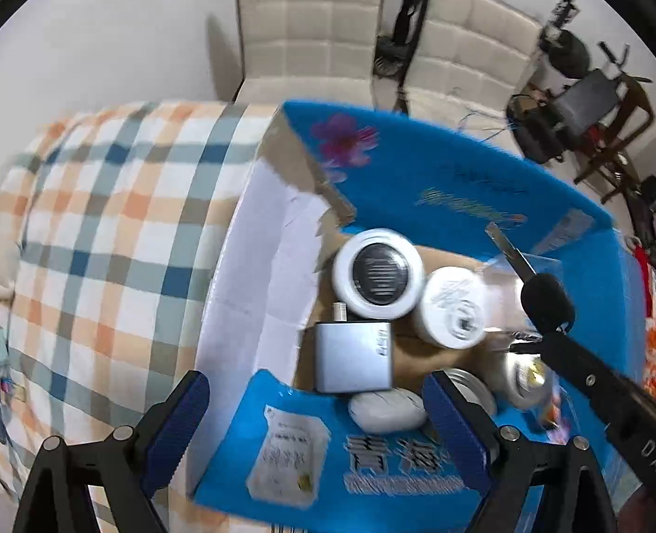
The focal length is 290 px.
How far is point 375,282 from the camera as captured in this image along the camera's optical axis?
216mm

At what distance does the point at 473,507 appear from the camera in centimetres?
11.2

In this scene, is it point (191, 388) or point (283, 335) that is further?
point (283, 335)

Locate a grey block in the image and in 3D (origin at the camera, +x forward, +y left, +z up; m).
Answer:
[351, 357], at (0.196, -0.017, -0.064)

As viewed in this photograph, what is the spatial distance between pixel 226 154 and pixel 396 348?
0.257 metres

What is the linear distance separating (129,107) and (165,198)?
7.65 inches

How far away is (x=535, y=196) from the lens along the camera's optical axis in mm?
189

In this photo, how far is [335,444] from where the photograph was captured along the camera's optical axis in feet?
0.540

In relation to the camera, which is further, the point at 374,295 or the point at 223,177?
the point at 223,177

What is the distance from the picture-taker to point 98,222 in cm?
24.2

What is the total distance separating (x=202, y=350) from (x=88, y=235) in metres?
0.250

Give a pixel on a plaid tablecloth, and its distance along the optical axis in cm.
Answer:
(101,231), 24.0 cm

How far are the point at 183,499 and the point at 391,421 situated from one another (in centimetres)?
20.7

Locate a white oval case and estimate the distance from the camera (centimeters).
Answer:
[387, 411], 17.1 centimeters

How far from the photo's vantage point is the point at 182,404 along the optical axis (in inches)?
3.19

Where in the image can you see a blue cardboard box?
[452,198]

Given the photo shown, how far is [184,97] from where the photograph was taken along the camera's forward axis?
703 mm

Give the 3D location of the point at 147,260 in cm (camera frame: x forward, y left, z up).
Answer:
(23.8, 17.4, 0.9)

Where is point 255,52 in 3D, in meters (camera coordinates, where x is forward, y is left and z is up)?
(0.659, 0.204, 0.647)

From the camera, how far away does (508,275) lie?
256mm

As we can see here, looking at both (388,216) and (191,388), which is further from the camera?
(388,216)
